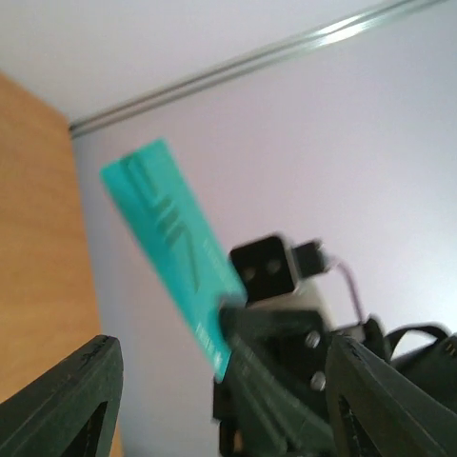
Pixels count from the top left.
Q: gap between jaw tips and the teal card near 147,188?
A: 65 mm
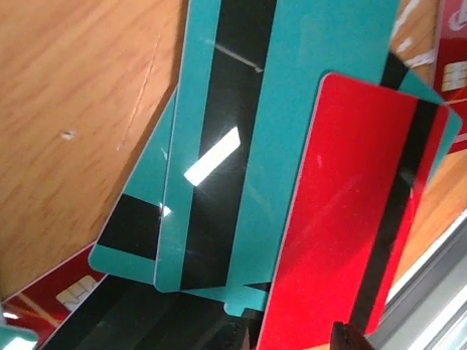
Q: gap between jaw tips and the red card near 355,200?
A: 47 mm
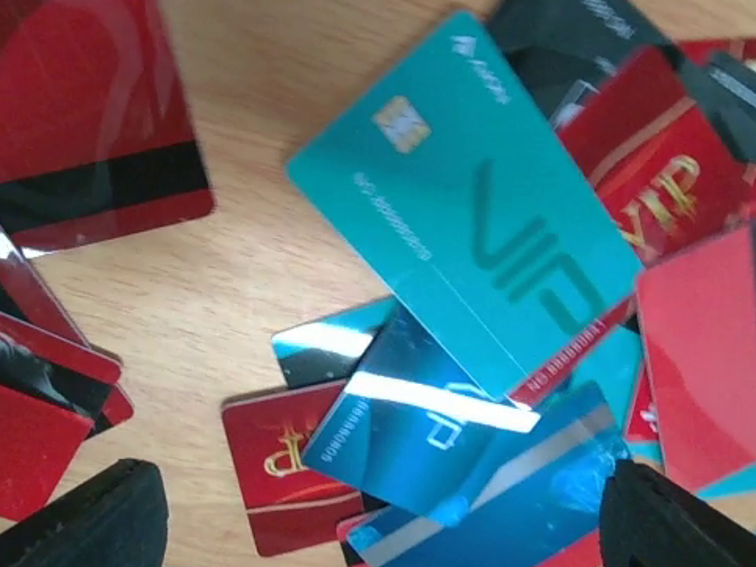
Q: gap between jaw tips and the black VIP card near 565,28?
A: 110 mm
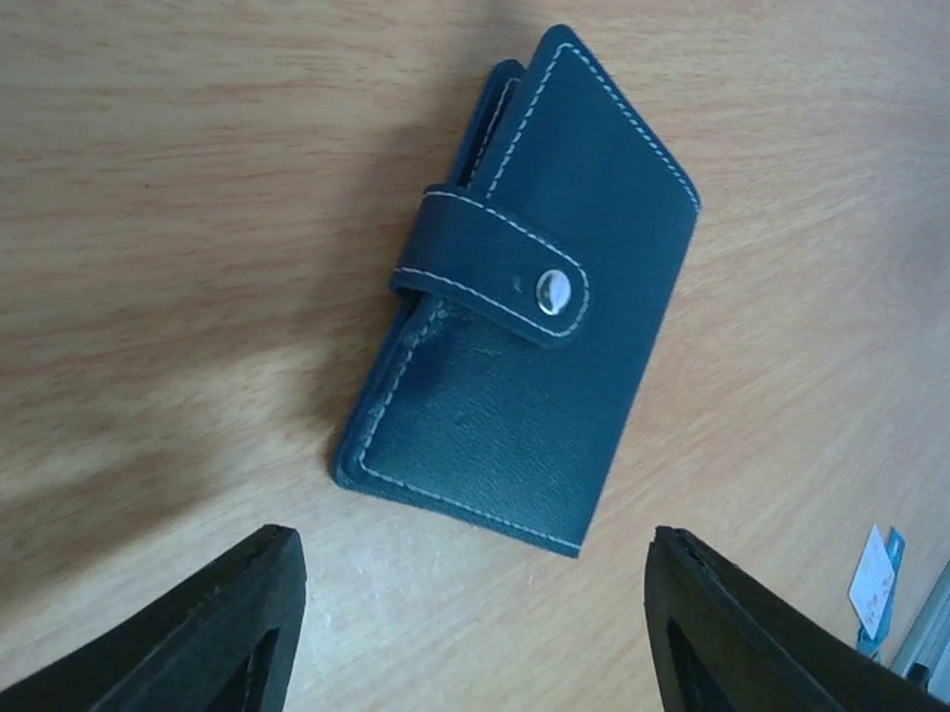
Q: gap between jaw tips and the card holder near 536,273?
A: 57 mm
